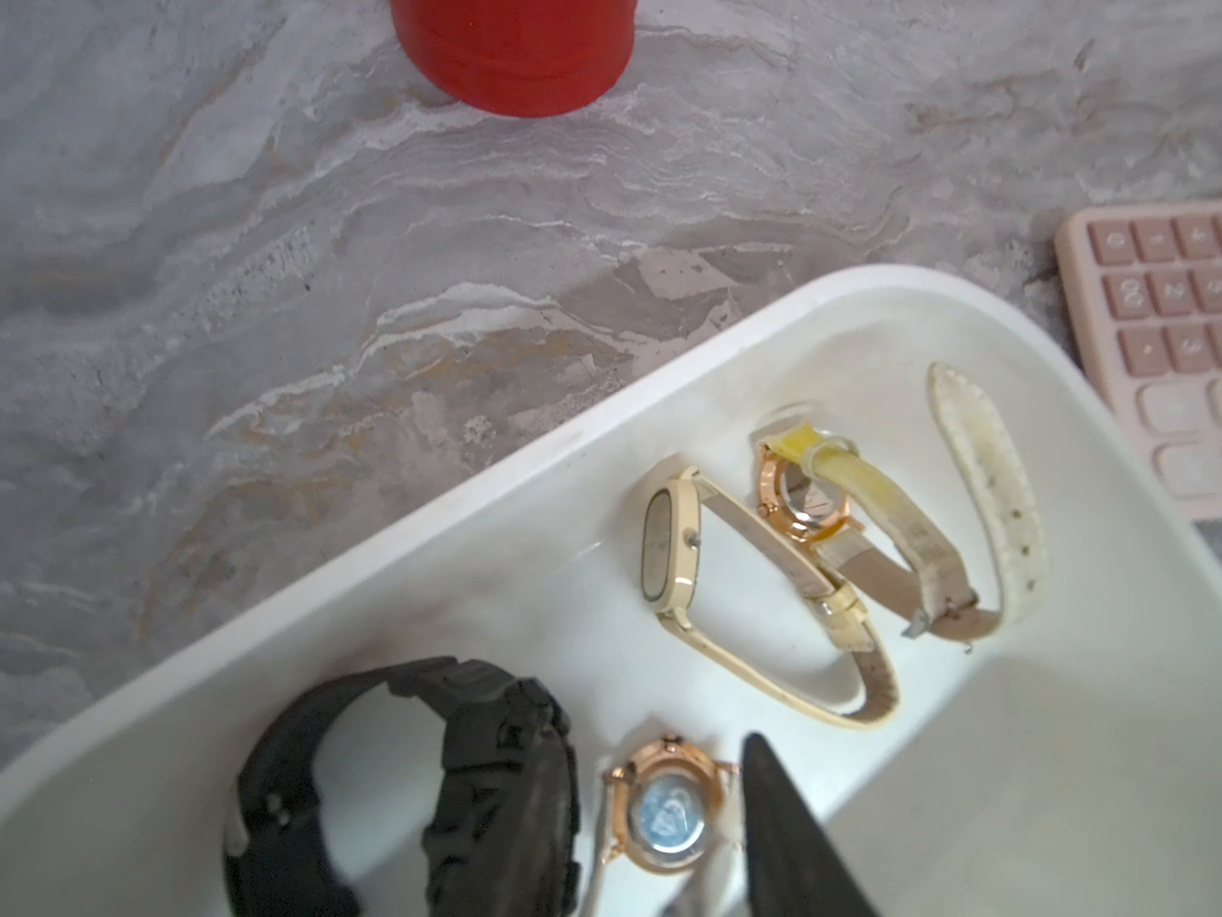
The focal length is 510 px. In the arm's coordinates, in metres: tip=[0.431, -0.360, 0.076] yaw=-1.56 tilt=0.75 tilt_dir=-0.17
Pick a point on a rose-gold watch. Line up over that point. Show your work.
Rose-gold watch: at (667, 818)
Where the gripper would land: (625, 714)
Offset right in the picture: about 0.011 m
Offset up in the picture: about -0.024 m
Picture right, in the arm's axes = (cos(yaw), sin(yaw)) = (cos(-1.56), sin(-1.56)) = (0.011, -1.000)
Picture up, in the arm's axes = (-sin(yaw), cos(yaw)) = (1.000, 0.011)
Move = offset right * picture right + offset up * picture up = 0.011 * (0.011, -1.000) + (-0.024) * (1.000, 0.011) = (-0.024, -0.011) m
Goal = tip + move = (0.431, -0.360) + (-0.024, -0.011) = (0.407, -0.371) m
Length of the move = sqrt((-0.024)^2 + (-0.011)^2) = 0.026 m
Already lined up (within 0.02 m)? 0.026 >= 0.02, so no
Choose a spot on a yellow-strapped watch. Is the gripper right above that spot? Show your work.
Yellow-strapped watch: at (805, 501)
Where the gripper would land: (625, 714)
Offset right in the picture: about 0.055 m
Offset up in the picture: about 0.055 m
Picture right, in the arm's axes = (cos(yaw), sin(yaw)) = (cos(-1.56), sin(-1.56)) = (0.011, -1.000)
Picture up, in the arm's axes = (-sin(yaw), cos(yaw)) = (1.000, 0.011)
Move = offset right * picture right + offset up * picture up = 0.055 * (0.011, -1.000) + 0.055 * (1.000, 0.011) = (0.056, -0.054) m
Goal = tip + move = (0.431, -0.360) + (0.056, -0.054) = (0.487, -0.414) m
Length of the move = sqrt(0.056^2 + (-0.054)^2) = 0.078 m
Lined up (within 0.02 m)? 0.078 >= 0.02, so no
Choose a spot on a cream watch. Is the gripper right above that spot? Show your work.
Cream watch: at (671, 549)
Where the gripper would land: (625, 714)
Offset right in the picture: about 0.008 m
Offset up in the picture: about 0.039 m
Picture right, in the arm's axes = (cos(yaw), sin(yaw)) = (cos(-1.56), sin(-1.56)) = (0.011, -1.000)
Picture up, in the arm's axes = (-sin(yaw), cos(yaw)) = (1.000, 0.011)
Move = offset right * picture right + offset up * picture up = 0.008 * (0.011, -1.000) + 0.039 * (1.000, 0.011) = (0.039, -0.008) m
Goal = tip + move = (0.431, -0.360) + (0.039, -0.008) = (0.470, -0.368) m
Length of the move = sqrt(0.039^2 + (-0.008)^2) = 0.040 m
Lined up (within 0.02 m)? 0.040 >= 0.02, so no
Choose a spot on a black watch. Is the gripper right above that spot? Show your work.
Black watch: at (409, 794)
Where the gripper would land: (625, 714)
Offset right in the picture: about -0.055 m
Offset up in the picture: about -0.016 m
Picture right, in the arm's axes = (cos(yaw), sin(yaw)) = (cos(-1.56), sin(-1.56)) = (0.011, -1.000)
Picture up, in the arm's axes = (-sin(yaw), cos(yaw)) = (1.000, 0.011)
Move = offset right * picture right + offset up * picture up = -0.055 * (0.011, -1.000) + (-0.016) * (1.000, 0.011) = (-0.017, 0.055) m
Goal = tip + move = (0.431, -0.360) + (-0.017, 0.055) = (0.414, -0.305) m
Length of the move = sqrt((-0.017)^2 + 0.055^2) = 0.058 m
Lined up (within 0.02 m)? 0.058 >= 0.02, so no
